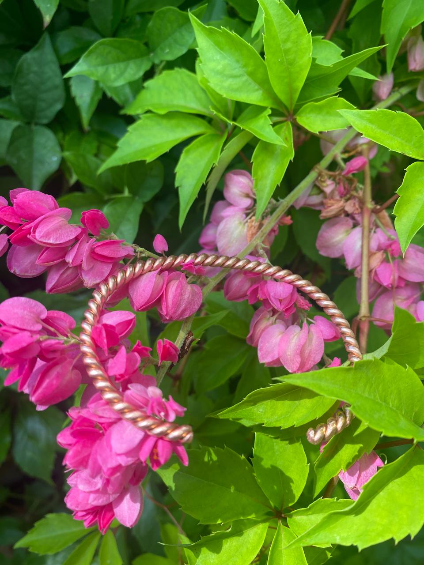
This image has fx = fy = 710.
The pink flower cluster @ <114, 455> has a width of 1.3 in.
In camera coordinates, the twisted copper bracelet @ <215, 262> has a depth of 6.6 in.
At full length, the twisted copper bracelet @ <215, 262> measures close to 2.4 in.
Of the plant stem @ <278, 213> and the green leaf @ <279, 407>, the lower depth value goes to the green leaf.
